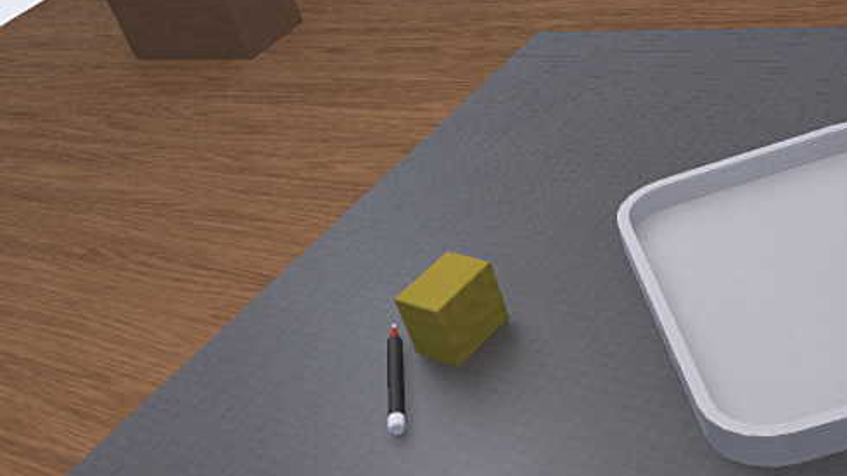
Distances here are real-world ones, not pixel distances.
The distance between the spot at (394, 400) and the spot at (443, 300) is 67 mm.
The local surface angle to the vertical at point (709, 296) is 90°.
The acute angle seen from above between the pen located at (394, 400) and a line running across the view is 88°.
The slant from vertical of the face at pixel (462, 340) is 0°.
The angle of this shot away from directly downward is 60°.
